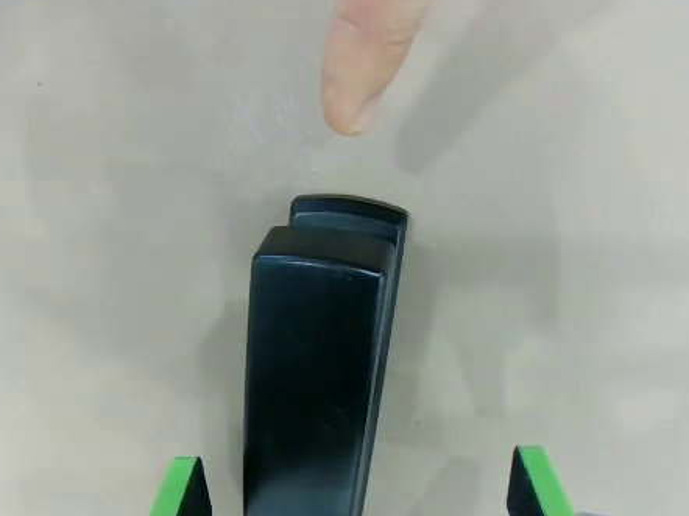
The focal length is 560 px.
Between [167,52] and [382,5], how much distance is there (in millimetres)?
66

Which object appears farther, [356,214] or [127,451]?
[127,451]

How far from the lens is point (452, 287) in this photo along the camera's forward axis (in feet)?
0.531

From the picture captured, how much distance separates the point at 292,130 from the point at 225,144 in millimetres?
20

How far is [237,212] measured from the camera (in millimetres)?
166

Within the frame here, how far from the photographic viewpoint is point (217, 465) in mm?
179

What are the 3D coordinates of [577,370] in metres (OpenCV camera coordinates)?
(0.072, 0.034, 0.161)

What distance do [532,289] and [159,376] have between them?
0.121 metres

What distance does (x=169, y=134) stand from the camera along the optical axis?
16.4cm

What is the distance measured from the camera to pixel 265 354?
0.117 meters

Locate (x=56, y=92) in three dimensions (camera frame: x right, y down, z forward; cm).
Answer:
(-9.5, -5.6, 16.6)

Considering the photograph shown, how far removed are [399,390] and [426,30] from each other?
107 mm

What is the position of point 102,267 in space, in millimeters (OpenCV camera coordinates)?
(-79, 2, 173)

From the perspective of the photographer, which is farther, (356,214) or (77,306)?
(77,306)

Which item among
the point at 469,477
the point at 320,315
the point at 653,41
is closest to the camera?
the point at 320,315

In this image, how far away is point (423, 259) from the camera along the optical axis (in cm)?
16.2

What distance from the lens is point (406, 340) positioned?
16.6cm

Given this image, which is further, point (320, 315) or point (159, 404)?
point (159, 404)

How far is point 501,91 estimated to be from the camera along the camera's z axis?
0.152 metres

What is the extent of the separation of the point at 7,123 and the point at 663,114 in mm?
212

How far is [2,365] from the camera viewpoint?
183 millimetres

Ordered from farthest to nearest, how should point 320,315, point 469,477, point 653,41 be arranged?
point 469,477 > point 653,41 > point 320,315
